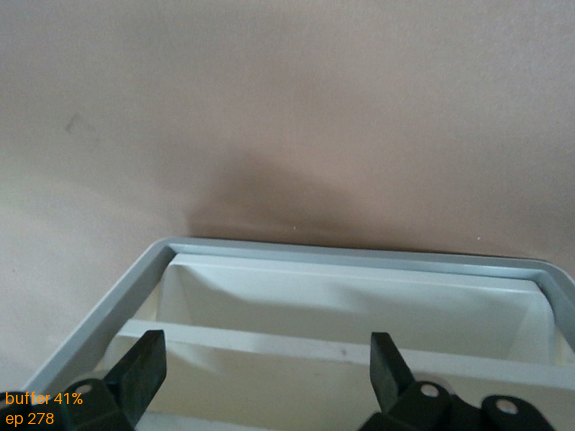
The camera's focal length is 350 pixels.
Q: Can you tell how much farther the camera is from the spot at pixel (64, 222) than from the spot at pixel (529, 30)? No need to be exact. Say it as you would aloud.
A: thirteen centimetres
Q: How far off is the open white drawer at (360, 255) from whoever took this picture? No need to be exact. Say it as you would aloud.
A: twenty-four centimetres
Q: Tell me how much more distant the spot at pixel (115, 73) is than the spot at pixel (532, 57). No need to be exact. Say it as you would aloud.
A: five centimetres
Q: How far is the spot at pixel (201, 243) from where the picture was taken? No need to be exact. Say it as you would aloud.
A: twenty-six centimetres
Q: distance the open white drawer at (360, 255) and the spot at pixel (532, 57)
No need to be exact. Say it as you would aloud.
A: fifteen centimetres
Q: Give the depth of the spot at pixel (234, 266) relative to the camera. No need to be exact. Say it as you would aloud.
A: twenty-five centimetres
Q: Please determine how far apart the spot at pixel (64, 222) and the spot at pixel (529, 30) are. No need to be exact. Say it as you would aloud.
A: thirty-six centimetres
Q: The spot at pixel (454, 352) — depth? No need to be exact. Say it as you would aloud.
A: twenty-five centimetres
